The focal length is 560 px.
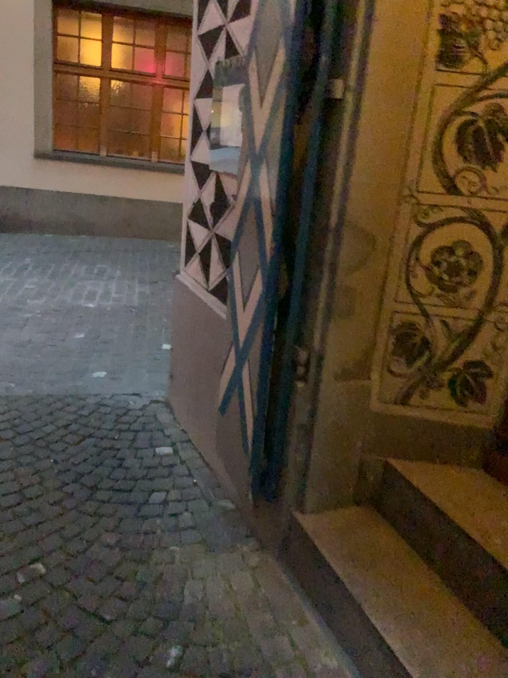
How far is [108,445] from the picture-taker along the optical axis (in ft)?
8.55

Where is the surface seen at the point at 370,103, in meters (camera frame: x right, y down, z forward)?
(0.31, -0.60, 1.47)

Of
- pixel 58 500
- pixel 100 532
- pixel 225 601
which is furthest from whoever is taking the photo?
pixel 58 500

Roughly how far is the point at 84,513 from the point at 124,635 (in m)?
0.62

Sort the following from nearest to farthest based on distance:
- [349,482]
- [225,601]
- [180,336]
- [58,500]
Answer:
1. [225,601]
2. [349,482]
3. [58,500]
4. [180,336]

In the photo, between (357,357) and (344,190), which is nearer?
(344,190)

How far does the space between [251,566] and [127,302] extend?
135 inches

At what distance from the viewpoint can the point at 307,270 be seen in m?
1.62

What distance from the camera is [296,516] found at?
1.80m

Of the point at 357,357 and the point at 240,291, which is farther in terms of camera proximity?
the point at 240,291

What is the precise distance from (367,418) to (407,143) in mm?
821

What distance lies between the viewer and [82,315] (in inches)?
177

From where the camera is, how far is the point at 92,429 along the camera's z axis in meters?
2.75

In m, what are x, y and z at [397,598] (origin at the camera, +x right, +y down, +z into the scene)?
(0.38, 0.71, 1.49)

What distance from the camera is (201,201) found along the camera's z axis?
2588 mm

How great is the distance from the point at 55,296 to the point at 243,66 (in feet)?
11.5

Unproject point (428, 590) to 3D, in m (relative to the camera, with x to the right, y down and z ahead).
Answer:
(0.48, 0.70, 1.53)

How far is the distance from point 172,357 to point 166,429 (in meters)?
0.38

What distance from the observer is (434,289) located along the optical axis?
1652mm

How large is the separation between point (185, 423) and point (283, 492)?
1018 millimetres

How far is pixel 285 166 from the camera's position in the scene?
1583 mm

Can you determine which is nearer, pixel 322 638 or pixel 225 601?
pixel 322 638

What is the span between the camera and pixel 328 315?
163 centimetres
